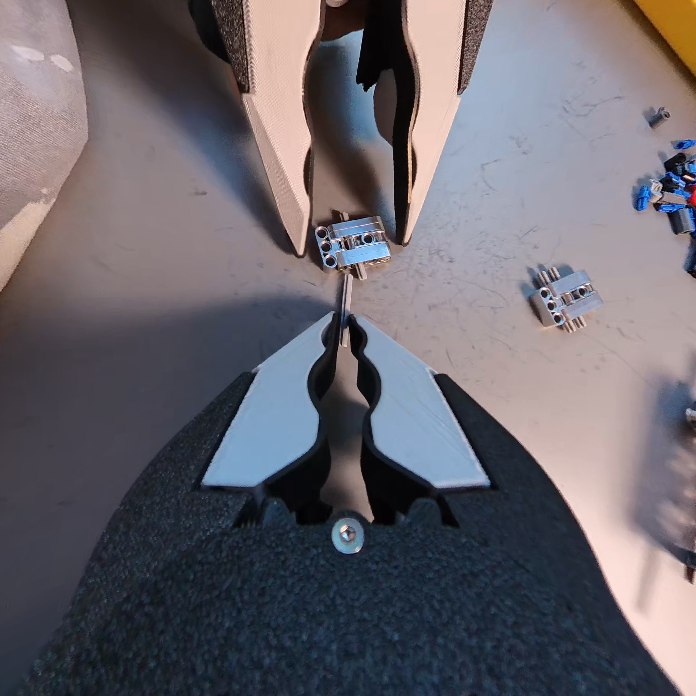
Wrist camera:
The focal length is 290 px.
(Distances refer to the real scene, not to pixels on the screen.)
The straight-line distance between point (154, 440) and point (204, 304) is 6.7 cm.
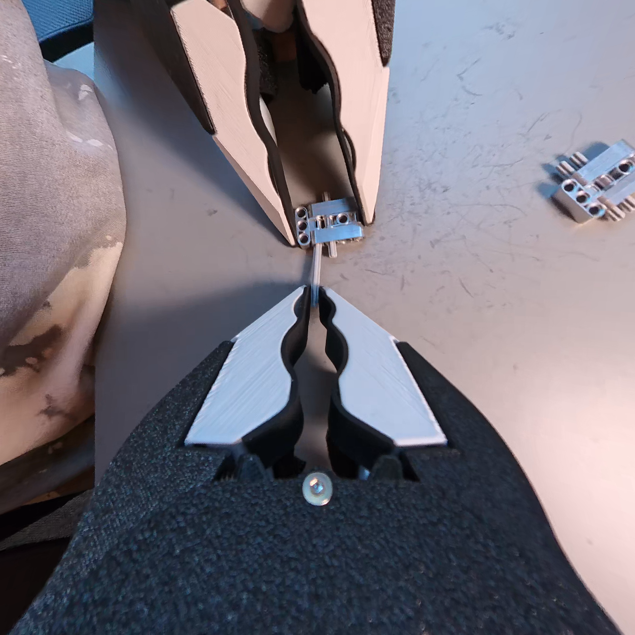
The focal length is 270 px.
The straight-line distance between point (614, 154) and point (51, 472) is 38.0 cm.
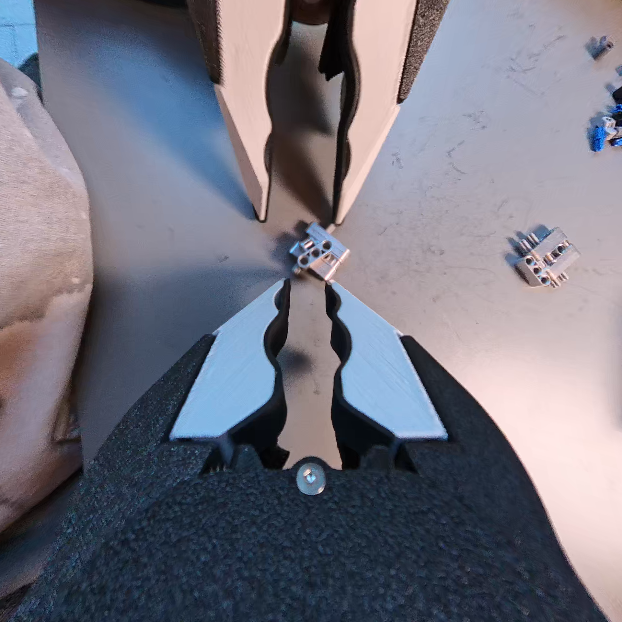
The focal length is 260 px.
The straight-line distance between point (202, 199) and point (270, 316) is 10.5 cm.
